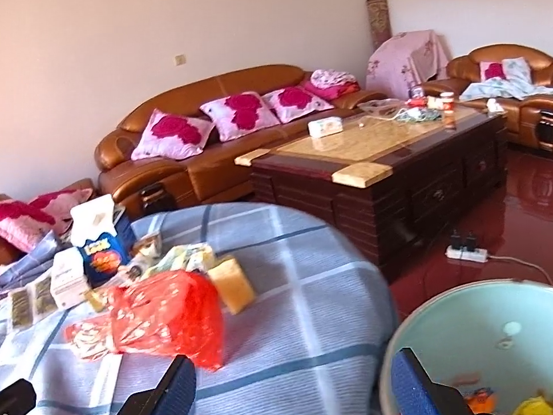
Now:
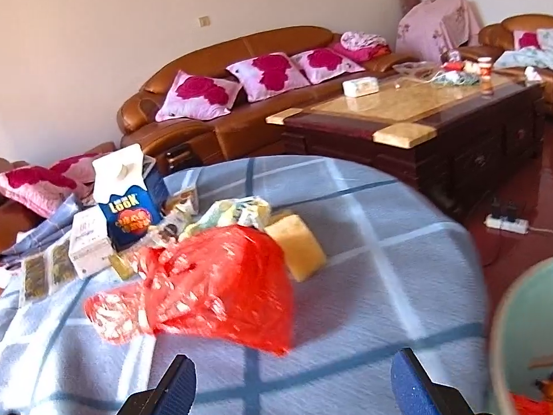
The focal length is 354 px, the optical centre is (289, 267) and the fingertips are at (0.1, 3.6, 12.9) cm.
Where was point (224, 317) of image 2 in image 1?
[169, 340]
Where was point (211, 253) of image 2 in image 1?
[161, 291]
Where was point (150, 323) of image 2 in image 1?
[115, 346]
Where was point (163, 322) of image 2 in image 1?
[125, 344]
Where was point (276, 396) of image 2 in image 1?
[206, 400]
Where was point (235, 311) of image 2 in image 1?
[178, 336]
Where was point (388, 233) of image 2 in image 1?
[308, 273]
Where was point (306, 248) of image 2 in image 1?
[238, 287]
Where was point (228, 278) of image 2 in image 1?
[173, 311]
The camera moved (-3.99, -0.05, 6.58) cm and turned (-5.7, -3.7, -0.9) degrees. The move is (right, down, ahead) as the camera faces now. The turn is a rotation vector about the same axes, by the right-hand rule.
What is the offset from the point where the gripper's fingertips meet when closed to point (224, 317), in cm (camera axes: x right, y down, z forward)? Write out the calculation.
Same point in image 1: (169, 340)
Lens distortion: too large to triangulate
Estimated depth ≈ 21.4 cm
Right of the camera = (x − centre x) × depth ÷ focal length = (224 − 289) × 21.4 ÷ 354 = -3.9 cm
Down from the camera = (y − centre y) × depth ÷ focal length = (317 − 267) × 21.4 ÷ 354 = 3.0 cm
From the fingertips = (right, down, depth) − fingertips = (-3.9, 3.0, 21.4) − (0.1, 3.6, 12.9) = (-4.0, -0.6, 8.5) cm
Is that point where the fingertips would close? no
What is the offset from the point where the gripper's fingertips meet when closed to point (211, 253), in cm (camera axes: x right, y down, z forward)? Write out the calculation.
Same point in image 1: (161, 291)
Lens distortion: too large to triangulate
Estimated depth ≈ 23.8 cm
Right of the camera = (x − centre x) × depth ÷ focal length = (211 − 289) × 23.8 ÷ 354 = -5.2 cm
Down from the camera = (y − centre y) × depth ÷ focal length = (253 − 267) × 23.8 ÷ 354 = -0.9 cm
From the fingertips = (right, down, depth) − fingertips = (-5.2, -0.9, 23.8) − (0.1, 3.6, 12.9) = (-5.3, -4.5, 10.9) cm
Is that point where the fingertips would close? no
